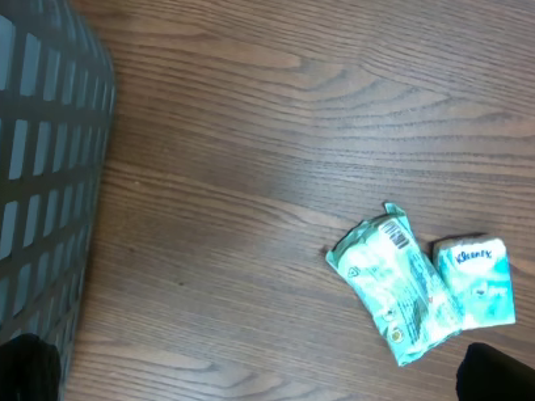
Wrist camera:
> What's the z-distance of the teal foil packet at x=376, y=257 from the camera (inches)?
14.1
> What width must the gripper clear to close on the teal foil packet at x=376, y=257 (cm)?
6.5
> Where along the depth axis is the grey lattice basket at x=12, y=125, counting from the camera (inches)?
6.7
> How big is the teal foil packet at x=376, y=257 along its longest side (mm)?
117
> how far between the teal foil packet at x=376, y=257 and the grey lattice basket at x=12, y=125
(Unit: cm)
28.3
